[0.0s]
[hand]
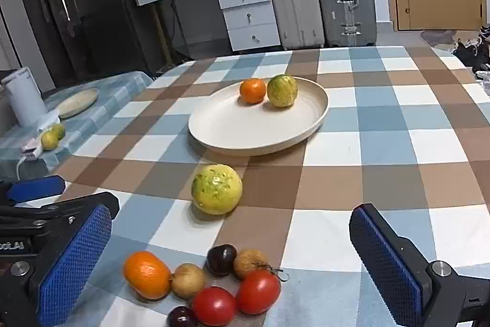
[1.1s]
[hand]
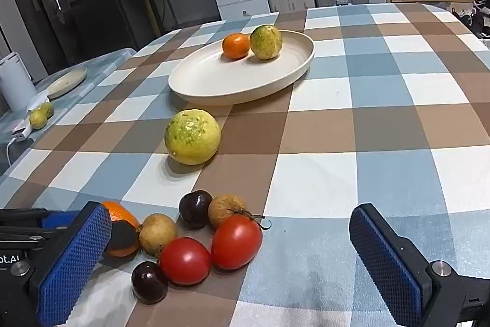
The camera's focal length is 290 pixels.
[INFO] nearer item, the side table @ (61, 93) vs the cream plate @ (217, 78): The cream plate.
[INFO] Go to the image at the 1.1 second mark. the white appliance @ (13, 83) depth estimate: 936 millimetres.
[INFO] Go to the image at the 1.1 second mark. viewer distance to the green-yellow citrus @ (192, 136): 238 millimetres.
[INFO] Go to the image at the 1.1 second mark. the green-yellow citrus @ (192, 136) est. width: 49 millimetres.
